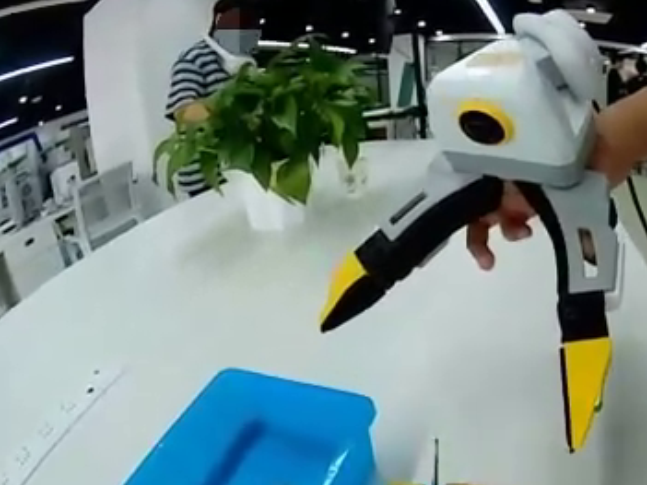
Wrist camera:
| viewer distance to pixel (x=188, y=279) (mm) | 589 |
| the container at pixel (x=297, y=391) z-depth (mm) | 239 |
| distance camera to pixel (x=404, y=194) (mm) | 834 |
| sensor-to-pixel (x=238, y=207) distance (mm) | 967 |
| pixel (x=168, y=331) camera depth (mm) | 451 |
